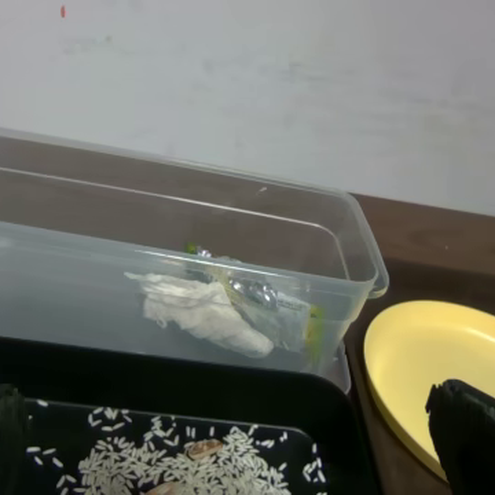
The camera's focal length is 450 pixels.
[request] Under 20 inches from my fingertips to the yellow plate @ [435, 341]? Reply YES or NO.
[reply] YES
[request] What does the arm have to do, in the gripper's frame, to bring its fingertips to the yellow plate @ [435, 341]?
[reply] 6.8 inches to the right; 6.3 inches down; 8.9 inches forward
